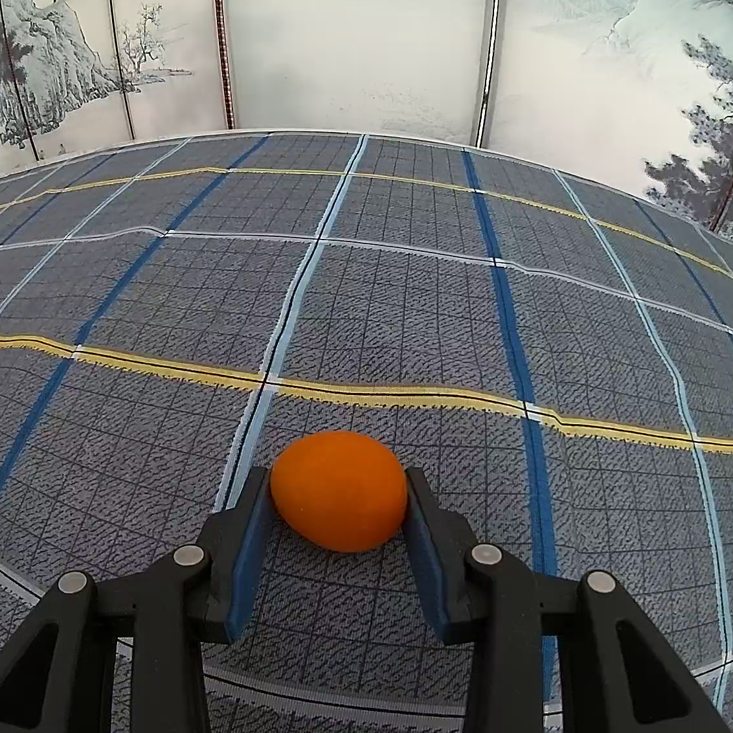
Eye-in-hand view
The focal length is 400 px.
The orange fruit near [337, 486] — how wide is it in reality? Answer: Approximately 3.6 cm.
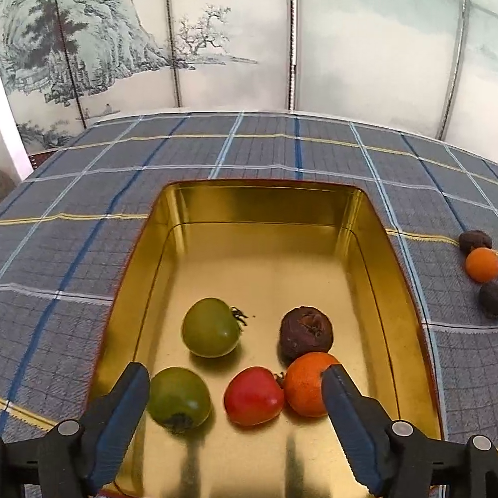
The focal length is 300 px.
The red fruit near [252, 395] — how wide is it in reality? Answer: Approximately 3.2 cm.
